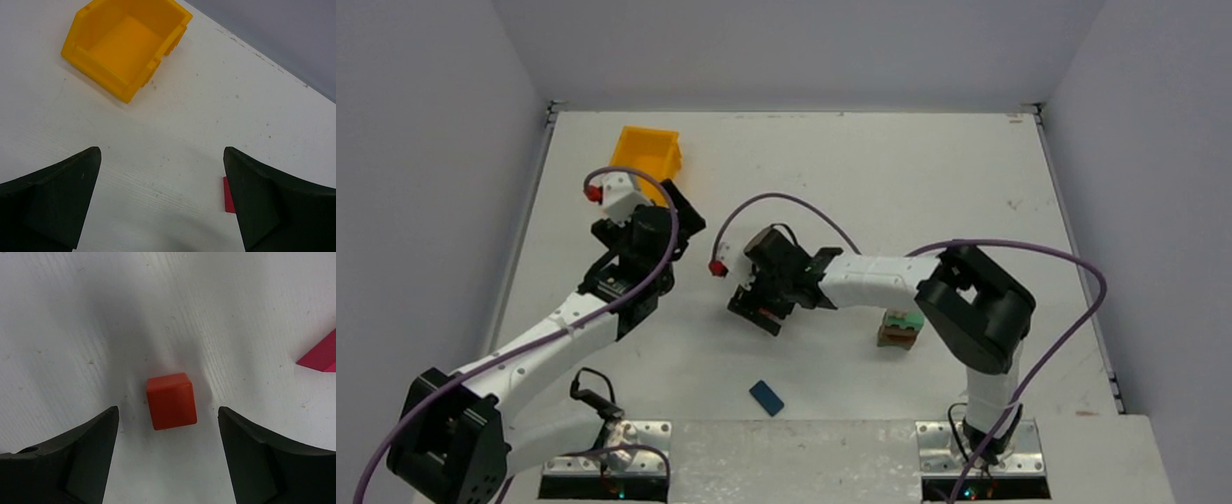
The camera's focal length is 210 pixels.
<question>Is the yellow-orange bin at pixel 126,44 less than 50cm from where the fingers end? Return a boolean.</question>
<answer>true</answer>
